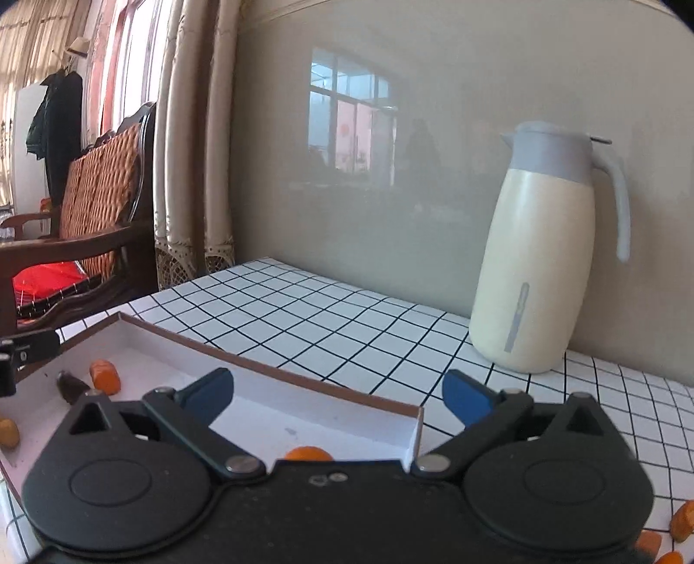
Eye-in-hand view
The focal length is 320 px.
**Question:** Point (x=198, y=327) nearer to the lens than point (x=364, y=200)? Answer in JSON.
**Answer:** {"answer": true}

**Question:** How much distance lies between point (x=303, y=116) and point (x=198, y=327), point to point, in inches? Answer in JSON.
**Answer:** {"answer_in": 16.1}

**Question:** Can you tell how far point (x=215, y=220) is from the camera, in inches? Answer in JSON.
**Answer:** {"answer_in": 24.7}

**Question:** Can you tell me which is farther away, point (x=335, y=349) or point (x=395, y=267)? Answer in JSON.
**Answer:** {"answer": "point (x=395, y=267)"}

